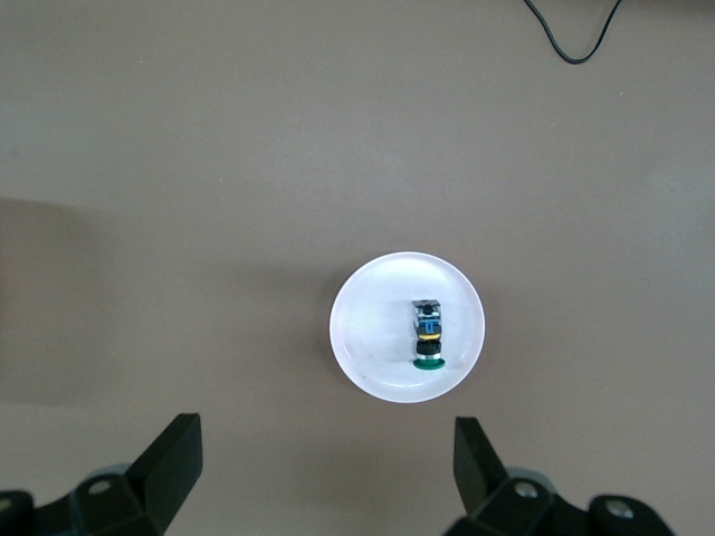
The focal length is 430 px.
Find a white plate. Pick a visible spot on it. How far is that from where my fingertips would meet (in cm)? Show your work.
Where the fingertips would meet: at (331, 427), depth ~ 16.4 cm
White plate: at (373, 340), depth ~ 53.1 cm
Forward = object depth - fingertip depth = 53.1 - 16.4 = 36.7 cm
Right of the fingertips ~ 2.7 cm
Down from the fingertips ~ 2.6 cm
Total distance = sqrt(forward**2 + right**2 + down**2) = sqrt(36.7**2 + 2.7**2 + 2.6**2) = 36.9 cm
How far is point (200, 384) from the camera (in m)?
0.546
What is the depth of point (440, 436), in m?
0.553
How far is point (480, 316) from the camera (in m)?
0.516
